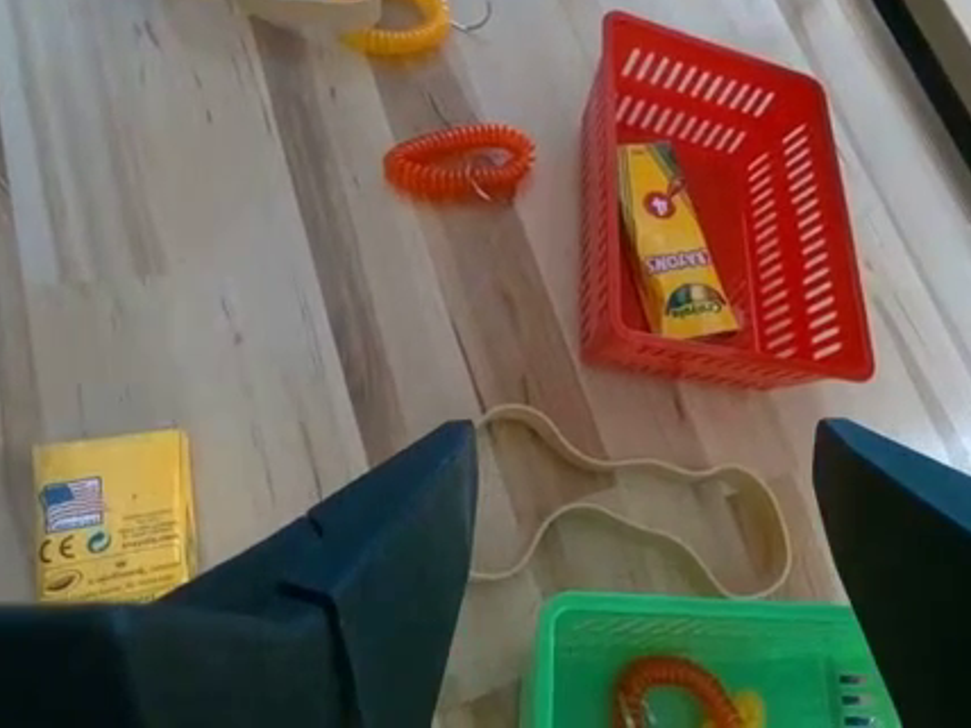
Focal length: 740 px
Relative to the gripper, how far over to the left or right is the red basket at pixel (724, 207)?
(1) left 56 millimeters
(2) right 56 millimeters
2

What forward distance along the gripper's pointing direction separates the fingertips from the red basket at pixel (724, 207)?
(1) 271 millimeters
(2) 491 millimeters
1

